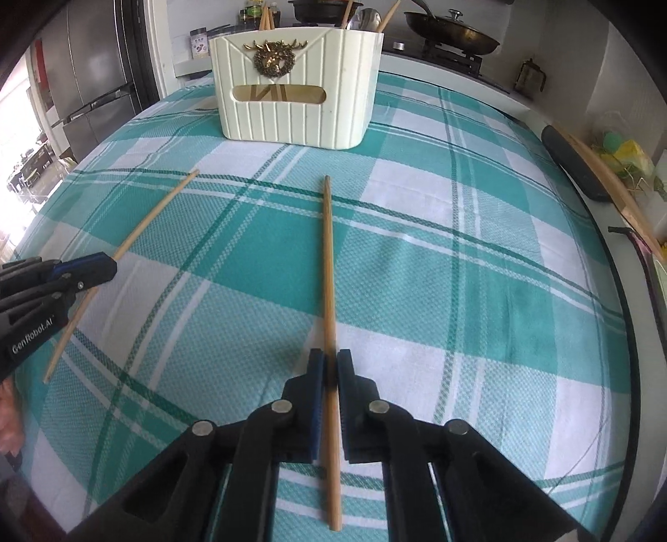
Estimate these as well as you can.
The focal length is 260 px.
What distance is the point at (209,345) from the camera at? Approximately 126 millimetres
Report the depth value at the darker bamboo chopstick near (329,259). Approximately 156 millimetres
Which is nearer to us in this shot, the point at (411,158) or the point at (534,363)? The point at (534,363)
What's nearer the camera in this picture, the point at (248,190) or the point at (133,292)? The point at (133,292)
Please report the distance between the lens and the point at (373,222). Approximately 178 millimetres
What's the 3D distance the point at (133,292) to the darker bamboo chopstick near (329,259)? Approximately 137 millimetres
